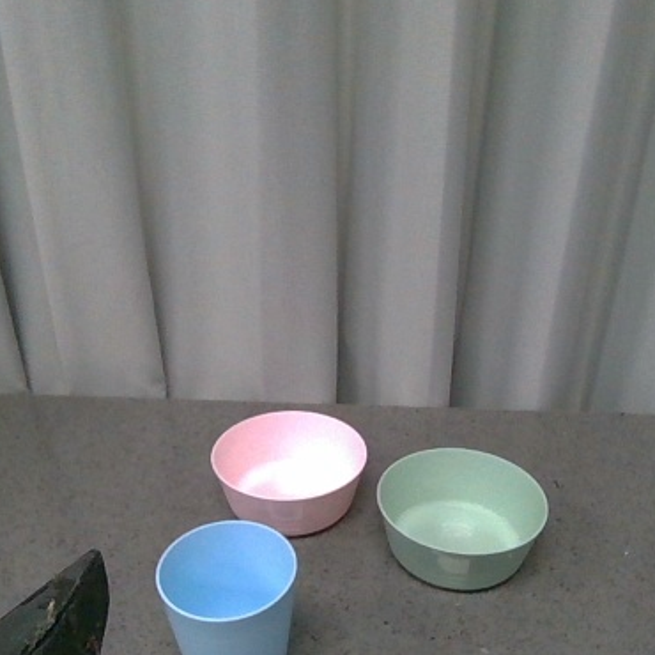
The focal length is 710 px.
(1) How far forward until the jaws are level with the light blue tapered plastic cup? Round it.
Solution: 25 cm
(2) Is the target, the light blue tapered plastic cup, left or right of where the fingers are?
Solution: Left
(3) wrist cam: the light blue tapered plastic cup above or below the jaws' center line, how far
Round it.
Solution: Down 23 cm
